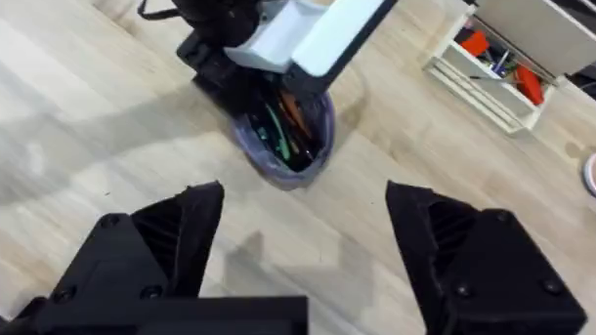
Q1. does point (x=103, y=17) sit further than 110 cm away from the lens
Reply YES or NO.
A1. NO

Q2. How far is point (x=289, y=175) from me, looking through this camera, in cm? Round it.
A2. 46 cm

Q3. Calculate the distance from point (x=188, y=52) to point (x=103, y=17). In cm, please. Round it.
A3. 26 cm

